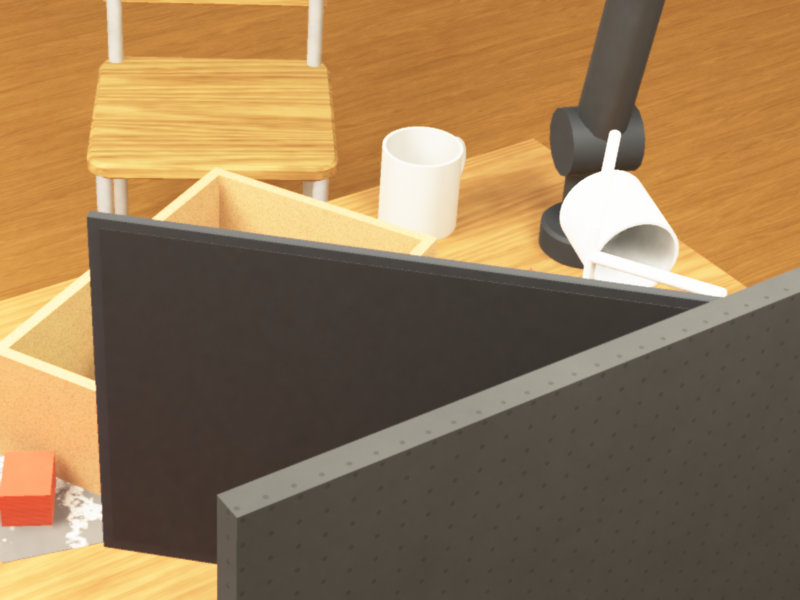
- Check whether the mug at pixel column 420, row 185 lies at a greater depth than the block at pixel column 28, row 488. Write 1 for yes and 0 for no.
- 1
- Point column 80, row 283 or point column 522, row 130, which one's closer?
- point column 80, row 283
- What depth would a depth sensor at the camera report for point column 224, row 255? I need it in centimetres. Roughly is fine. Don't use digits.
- one hundred twenty-two centimetres
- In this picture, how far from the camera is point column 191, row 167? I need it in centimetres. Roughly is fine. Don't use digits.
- three hundred centimetres
